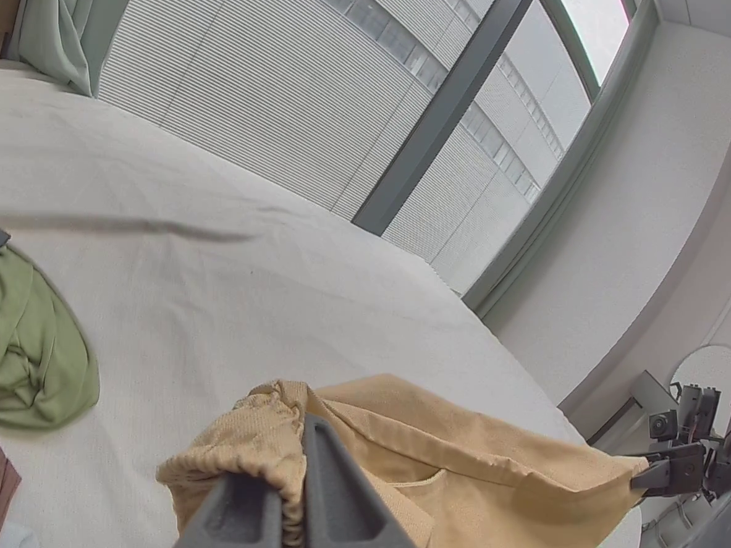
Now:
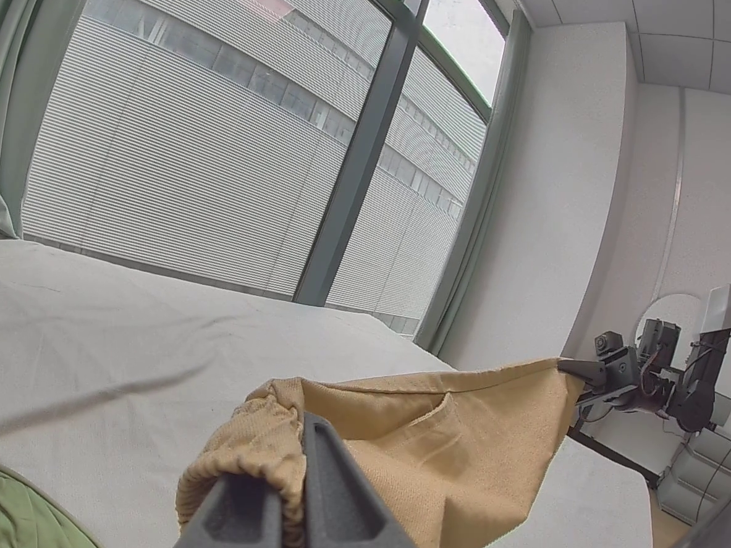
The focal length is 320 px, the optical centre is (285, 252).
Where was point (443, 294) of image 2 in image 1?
[502, 263]
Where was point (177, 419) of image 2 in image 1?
[213, 269]
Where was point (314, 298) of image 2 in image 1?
[372, 225]
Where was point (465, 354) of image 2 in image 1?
[505, 332]
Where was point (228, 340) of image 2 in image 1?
[281, 227]
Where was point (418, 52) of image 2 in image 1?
[536, 5]
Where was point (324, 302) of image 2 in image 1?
[381, 233]
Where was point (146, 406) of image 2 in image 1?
[185, 249]
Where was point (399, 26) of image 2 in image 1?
out of view
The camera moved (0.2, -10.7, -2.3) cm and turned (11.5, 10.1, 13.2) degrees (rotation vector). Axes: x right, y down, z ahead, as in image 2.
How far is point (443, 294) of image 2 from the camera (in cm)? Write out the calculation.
In image 1: (502, 263)
Lens distortion: too large to triangulate
Depth by eye ≈ 193.2 cm
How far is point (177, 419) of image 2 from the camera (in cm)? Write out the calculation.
In image 1: (213, 269)
Lens distortion: too large to triangulate
Depth by eye ≈ 42.6 cm
